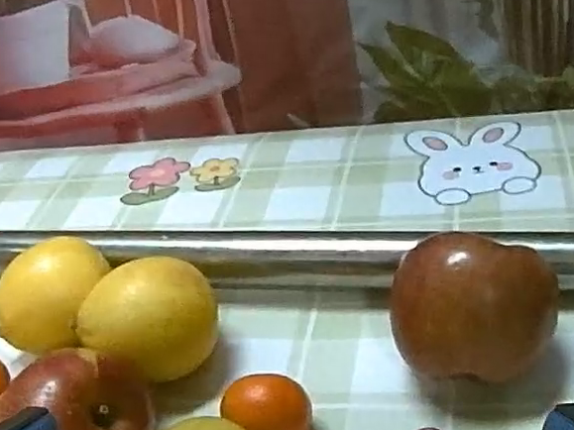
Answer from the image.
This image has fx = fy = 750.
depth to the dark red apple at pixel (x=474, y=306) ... 0.264 meters
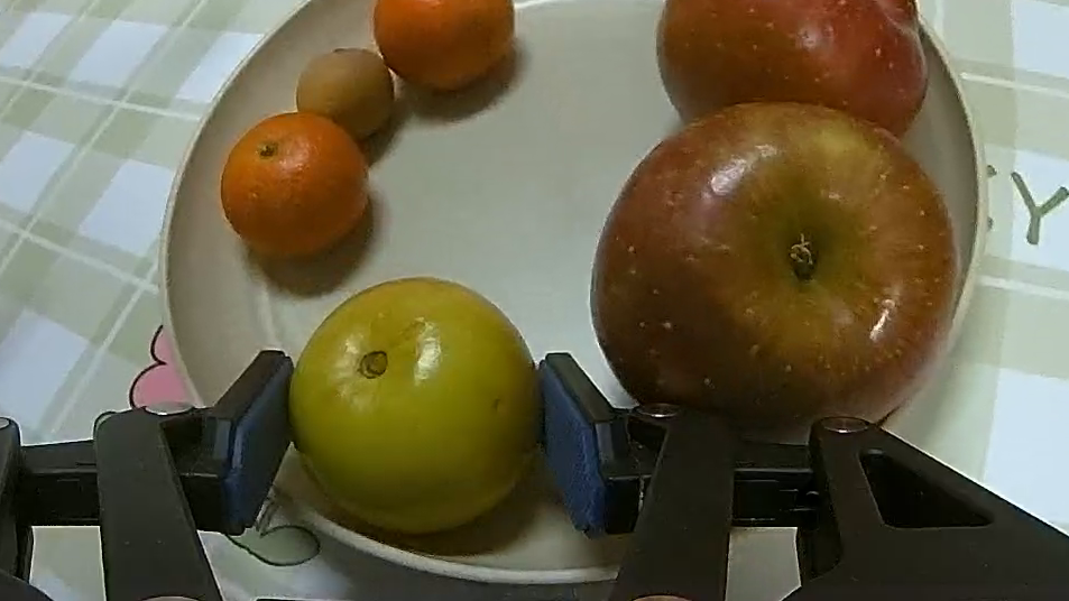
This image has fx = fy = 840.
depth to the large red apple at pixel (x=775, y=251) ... 0.119 meters
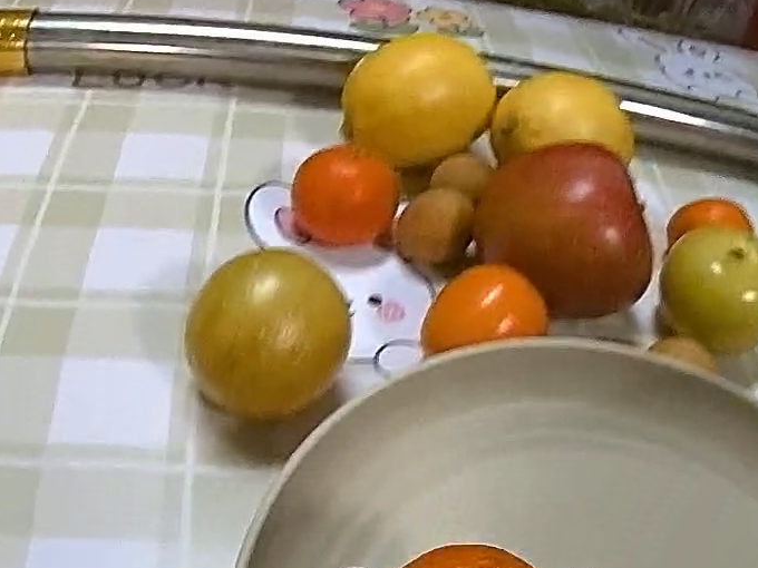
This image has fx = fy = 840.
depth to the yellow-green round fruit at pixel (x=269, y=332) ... 0.213 meters
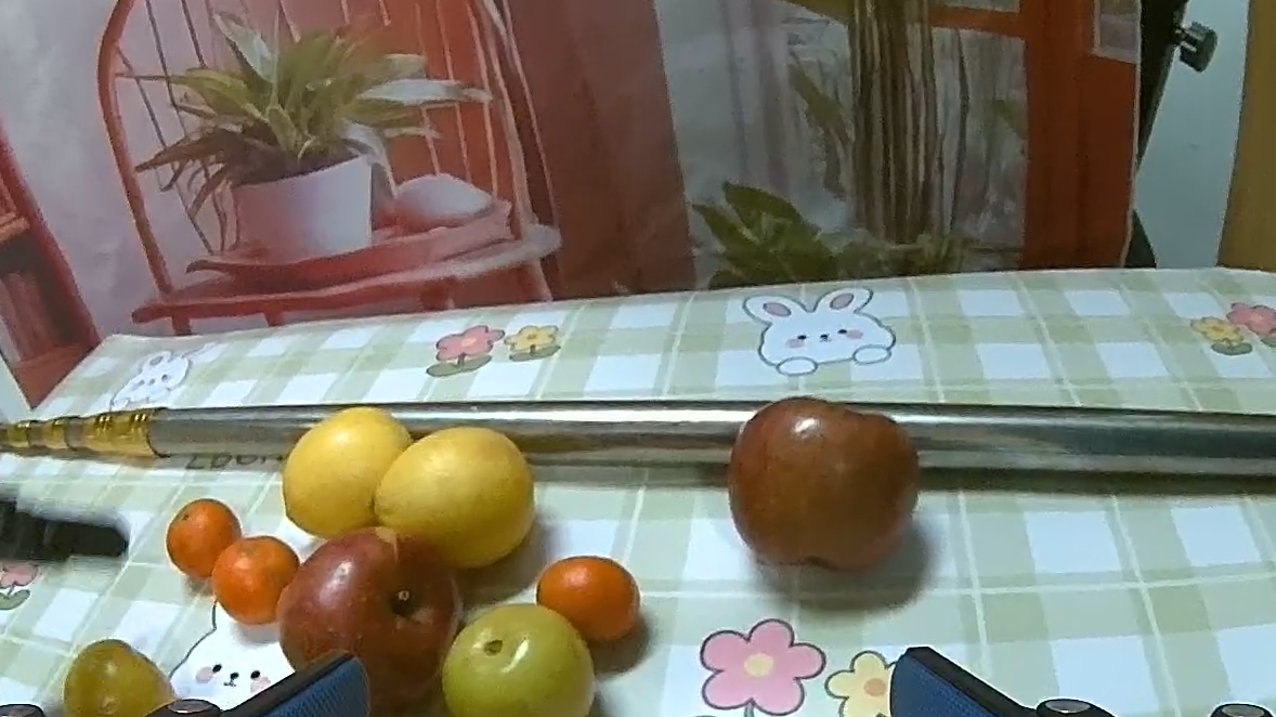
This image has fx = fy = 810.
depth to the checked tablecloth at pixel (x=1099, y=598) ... 0.252 meters
